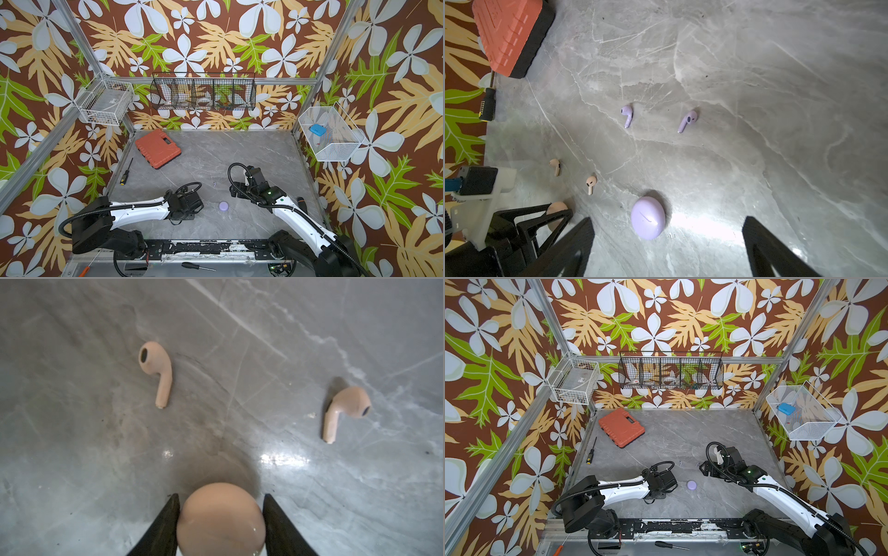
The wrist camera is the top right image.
Q1. Along the gripper's forward direction, how far do the fingertips have left to the lavender earbuds @ (629, 112), in cm? Round it. Format: JSON
A1. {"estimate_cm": 16}

Q2. What would it take, sideways and vertically, for the arm to point at the lavender earbuds @ (629, 112), in cm? Round it. Format: JSON Use signs: + is right and up.
A2. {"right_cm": -6, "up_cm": 1}

Q3. gripper has to go right for the lavender case @ (647, 217)? Format: JSON
A3. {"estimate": false}

